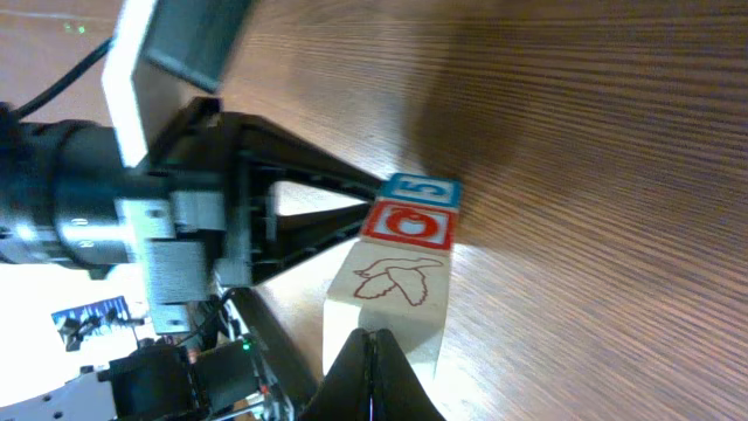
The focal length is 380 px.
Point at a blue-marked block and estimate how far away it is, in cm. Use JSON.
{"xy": [429, 191], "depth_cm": 15.6}
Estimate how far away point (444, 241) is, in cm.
12.4
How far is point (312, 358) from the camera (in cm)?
35.8
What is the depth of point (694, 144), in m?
0.10
